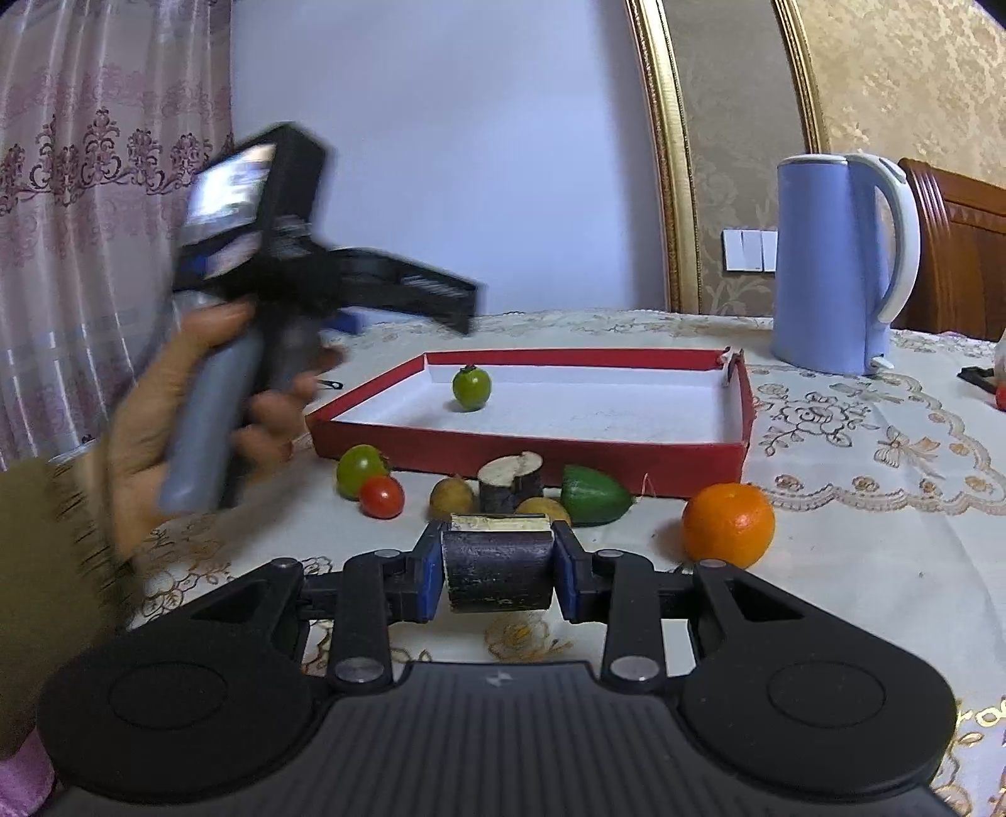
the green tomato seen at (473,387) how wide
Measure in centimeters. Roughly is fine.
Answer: 3
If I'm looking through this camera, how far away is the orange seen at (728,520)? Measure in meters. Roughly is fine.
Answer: 0.18
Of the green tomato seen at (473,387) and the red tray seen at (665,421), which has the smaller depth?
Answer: red tray
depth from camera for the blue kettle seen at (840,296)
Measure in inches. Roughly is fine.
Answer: 14
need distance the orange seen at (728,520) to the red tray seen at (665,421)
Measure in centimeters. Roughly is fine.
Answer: 17
